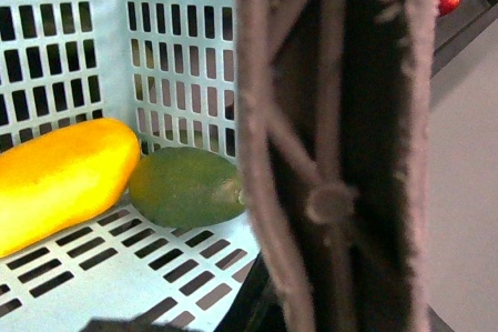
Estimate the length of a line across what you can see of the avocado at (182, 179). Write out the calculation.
Actual size ≈ 5.7 cm
Edge pixels: (175, 147), (194, 228)
Size in the image = sqrt((194 - 175)^2 + (228 - 147)^2) = 83 px
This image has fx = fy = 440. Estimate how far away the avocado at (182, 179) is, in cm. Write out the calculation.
Depth = focal length * actual size / size in the image = 440 * 5.7 / 83 = 30.2 cm
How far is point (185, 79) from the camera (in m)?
0.30
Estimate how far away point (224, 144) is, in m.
0.30
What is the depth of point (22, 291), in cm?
24.2
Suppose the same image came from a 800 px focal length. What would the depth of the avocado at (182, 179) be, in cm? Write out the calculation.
Depth = focal length * actual size / size in the image = 800 * 5.7 / 83 = 54.9 cm
